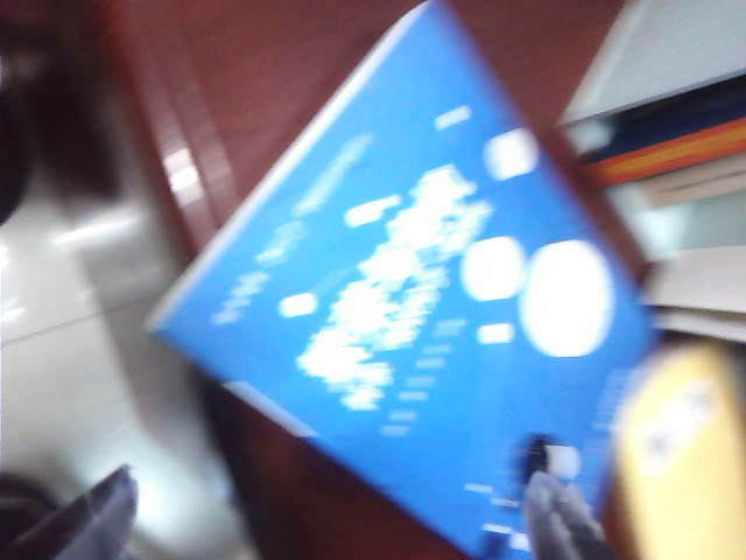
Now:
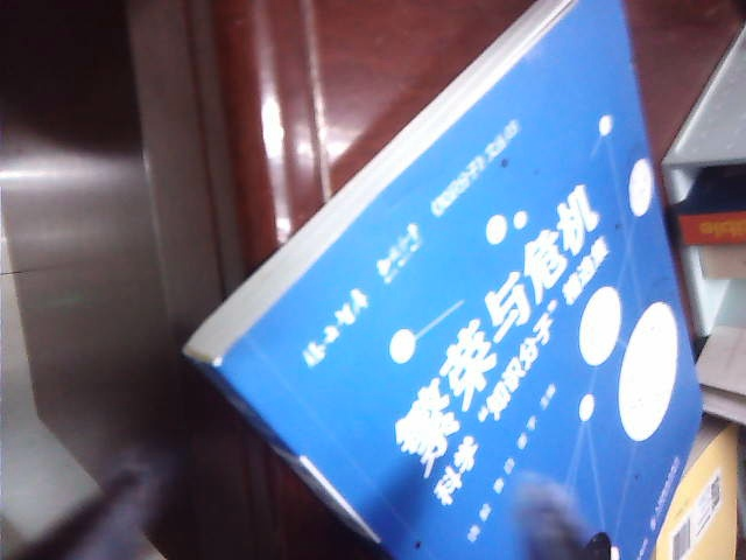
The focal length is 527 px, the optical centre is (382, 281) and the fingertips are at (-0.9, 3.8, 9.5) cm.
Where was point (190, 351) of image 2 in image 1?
[145, 326]
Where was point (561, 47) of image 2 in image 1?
[395, 71]
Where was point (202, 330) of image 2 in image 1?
[152, 312]
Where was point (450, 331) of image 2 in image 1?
[334, 292]
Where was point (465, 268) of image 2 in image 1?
[340, 246]
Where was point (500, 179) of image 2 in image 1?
[359, 178]
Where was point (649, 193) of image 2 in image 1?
[532, 154]
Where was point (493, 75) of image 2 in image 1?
[338, 108]
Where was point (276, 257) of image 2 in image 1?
[198, 262]
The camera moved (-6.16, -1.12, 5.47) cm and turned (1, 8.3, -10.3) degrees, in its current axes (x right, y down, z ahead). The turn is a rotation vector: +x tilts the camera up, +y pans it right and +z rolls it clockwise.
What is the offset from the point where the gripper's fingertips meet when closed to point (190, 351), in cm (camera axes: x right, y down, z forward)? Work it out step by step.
Match in image 1: (145, 326)
Lens distortion: small
With the camera's turn undone = (145, 326) rotated by (-1, -8.3, 10.3) degrees = (41, 285)
Shift in x = 41 − 190 = -149 px
Pixels from centre = 41 − 382 = -341 px
Depth = (focal length × move right − pixels from centre × move ahead) ÷ shift = (527 × (-6.16) − (-341) × 5.47) ÷ (-149) = (-3246.32 − (-1865.27)) ÷ (-149) = -1381.05 ÷ (-149) = 9.3 cm
Right of the camera = (x − centre x) × depth ÷ focal length = (190 − 382) × 9.3 ÷ 527 = -3.4 cm
Down from the camera = (y − centre y) × depth ÷ focal length = (351 − 281) × 9.3 ÷ 527 = 1.2 cm
Offset = (right, down, depth) − fingertips = (-3.4, 1.2, 9.3) − (-0.9, 3.8, 9.5) = (-2.5, -2.6, -0.2) cm
Is that point where the fingertips would close? no
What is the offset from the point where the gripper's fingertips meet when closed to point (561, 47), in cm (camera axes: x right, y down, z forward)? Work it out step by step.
Match in image 1: (395, 71)
Lens distortion: small
With the camera's turn undone = (395, 71) rotated by (-1, -8.3, 10.3) degrees = (355, 80)
Shift in x = 355 − 561 = -206 px
Pixels from centre = 355 − 382 = -27 px
Depth = (focal length × move right − pixels from centre × move ahead) ÷ shift = (527 × (-6.16) − (-27) × 5.47) ÷ (-206) = (-3246.32 − (-147.69)) ÷ (-206) = -3098.63 ÷ (-206) = 15.0 cm
Right of the camera = (x − centre x) × depth ÷ focal length = (561 − 382) × 15.0 ÷ 527 = 5.1 cm
Down from the camera = (y − centre y) × depth ÷ focal length = (47 − 281) × 15.0 ÷ 527 = -6.7 cm
Offset = (right, down, depth) − fingertips = (5.1, -6.7, 15.0) − (-0.9, 3.8, 9.5) = (6.0, -10.5, 5.5) cm
Is that point where the fingertips would close? no
